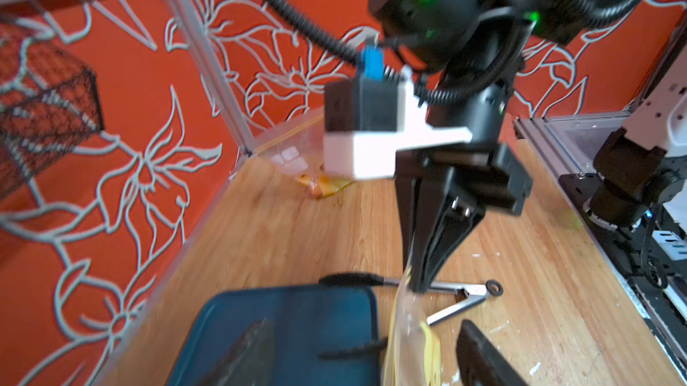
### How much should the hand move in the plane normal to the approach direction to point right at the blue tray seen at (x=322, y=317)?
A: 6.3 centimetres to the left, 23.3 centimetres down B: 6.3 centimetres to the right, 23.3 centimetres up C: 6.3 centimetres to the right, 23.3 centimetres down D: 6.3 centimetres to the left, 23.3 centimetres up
A

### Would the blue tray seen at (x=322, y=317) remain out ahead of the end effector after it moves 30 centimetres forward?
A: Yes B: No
B

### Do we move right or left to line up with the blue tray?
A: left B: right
A

